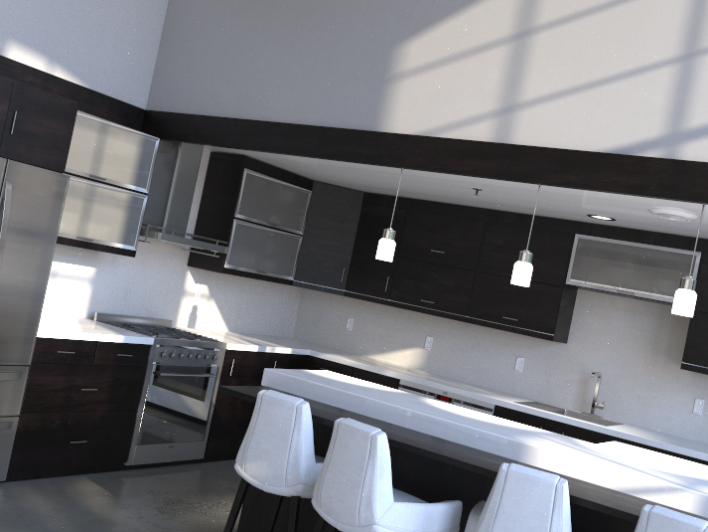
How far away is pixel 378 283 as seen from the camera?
7371 millimetres

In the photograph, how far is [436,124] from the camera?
498cm

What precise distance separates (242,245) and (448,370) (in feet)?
6.56

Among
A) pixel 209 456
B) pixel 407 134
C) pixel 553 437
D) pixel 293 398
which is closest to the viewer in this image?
pixel 293 398

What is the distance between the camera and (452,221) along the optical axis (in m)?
7.08

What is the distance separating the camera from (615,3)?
4526 millimetres

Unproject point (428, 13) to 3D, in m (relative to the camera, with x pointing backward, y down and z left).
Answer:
(-5.11, -1.46, -0.43)

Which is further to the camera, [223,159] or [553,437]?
[223,159]

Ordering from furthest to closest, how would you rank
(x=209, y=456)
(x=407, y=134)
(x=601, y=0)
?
1. (x=209, y=456)
2. (x=407, y=134)
3. (x=601, y=0)

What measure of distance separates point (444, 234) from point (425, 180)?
1139 mm

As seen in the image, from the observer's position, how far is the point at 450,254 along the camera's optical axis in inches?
278

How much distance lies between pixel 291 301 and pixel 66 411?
10.2 feet

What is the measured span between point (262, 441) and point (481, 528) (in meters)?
1.10

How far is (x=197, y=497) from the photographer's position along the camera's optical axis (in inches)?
215

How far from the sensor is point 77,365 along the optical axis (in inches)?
207

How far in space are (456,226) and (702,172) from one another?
3009 millimetres

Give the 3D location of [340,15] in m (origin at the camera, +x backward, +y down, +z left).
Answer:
(-5.44, -1.54, 0.09)

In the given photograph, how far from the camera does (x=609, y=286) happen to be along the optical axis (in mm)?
6353

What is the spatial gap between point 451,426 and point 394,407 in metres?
0.31

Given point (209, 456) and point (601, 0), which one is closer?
point (601, 0)

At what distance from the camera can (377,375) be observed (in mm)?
6883

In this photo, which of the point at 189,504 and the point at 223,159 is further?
the point at 223,159

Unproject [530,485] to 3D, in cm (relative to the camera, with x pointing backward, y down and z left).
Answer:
(-330, 82, -66)
